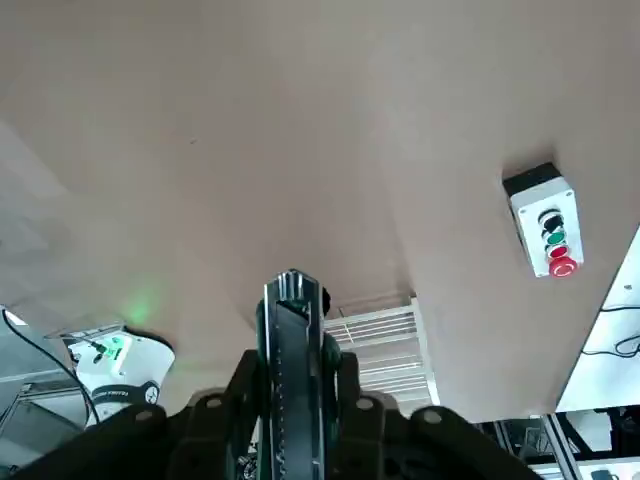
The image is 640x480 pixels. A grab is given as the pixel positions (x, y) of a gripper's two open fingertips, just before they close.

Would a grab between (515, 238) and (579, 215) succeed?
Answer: Yes

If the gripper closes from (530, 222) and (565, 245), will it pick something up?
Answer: No

